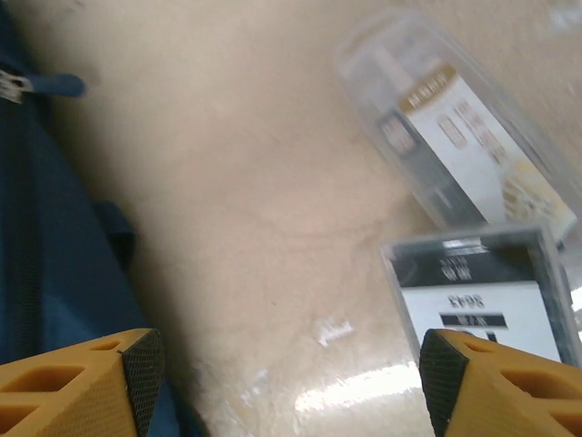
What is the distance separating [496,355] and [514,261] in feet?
0.165

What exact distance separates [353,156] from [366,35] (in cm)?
5.2

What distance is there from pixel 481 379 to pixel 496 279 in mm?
62

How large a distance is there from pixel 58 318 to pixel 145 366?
0.109 meters

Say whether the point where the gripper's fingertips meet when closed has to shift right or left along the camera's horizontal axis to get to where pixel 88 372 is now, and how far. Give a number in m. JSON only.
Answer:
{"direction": "left", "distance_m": 0.041}

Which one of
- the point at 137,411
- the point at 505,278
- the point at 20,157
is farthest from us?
the point at 20,157

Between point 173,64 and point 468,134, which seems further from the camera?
point 173,64

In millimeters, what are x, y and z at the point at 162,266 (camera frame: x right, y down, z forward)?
(-82, 31, 222)

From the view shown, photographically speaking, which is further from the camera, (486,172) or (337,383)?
(337,383)

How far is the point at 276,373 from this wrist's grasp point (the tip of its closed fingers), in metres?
0.111

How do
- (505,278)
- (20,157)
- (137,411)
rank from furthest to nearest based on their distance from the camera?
(20,157) → (505,278) → (137,411)

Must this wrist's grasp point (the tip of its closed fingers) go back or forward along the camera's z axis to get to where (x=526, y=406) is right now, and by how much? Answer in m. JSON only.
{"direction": "back", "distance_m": 0.036}

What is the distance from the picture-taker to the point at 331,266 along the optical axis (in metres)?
0.172

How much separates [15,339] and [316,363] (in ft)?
0.452

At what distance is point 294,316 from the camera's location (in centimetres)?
18.4

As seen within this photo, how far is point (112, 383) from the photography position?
0.231 feet

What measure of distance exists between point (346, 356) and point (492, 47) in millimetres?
146

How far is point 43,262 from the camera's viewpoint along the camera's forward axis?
16.2 centimetres

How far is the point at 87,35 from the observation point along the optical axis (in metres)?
0.227

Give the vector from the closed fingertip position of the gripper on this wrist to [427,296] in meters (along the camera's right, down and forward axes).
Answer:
(0.050, -0.006, 0.040)

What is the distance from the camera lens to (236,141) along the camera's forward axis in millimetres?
188

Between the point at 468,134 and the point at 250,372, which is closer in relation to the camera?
the point at 468,134

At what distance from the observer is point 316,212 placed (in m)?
0.172

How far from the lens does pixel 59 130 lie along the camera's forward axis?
0.820 ft

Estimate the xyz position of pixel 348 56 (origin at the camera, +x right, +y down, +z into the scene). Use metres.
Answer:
(0.025, -0.071, 0.156)

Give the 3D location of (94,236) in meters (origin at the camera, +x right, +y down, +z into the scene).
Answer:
(-0.106, 0.010, 0.188)

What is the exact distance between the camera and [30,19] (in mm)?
248
